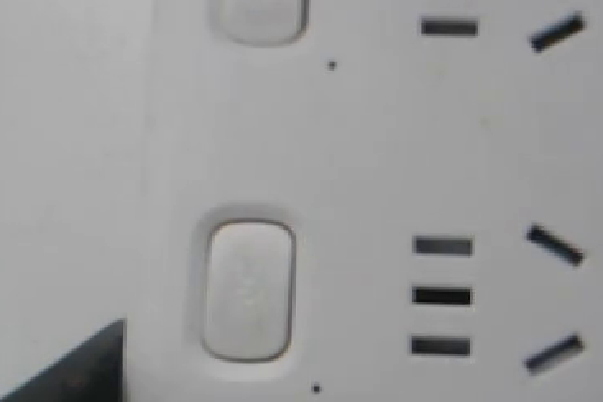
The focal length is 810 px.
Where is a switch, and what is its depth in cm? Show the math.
Position in the image: (252, 253)
Edge pixels: (245, 359), (252, 222)
Size in pixels = sqrt((252 - 245)^2 + (359 - 222)^2) = 137 px
Real size ≈ 1.7 cm
Depth = focal length * real size / size in pixels = 810 * 1.7 / 137 = 10.1 cm
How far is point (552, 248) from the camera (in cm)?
9.9
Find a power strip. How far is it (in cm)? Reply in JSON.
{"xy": [401, 348], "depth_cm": 9.6}
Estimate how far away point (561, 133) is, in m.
0.100
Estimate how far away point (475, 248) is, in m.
0.098
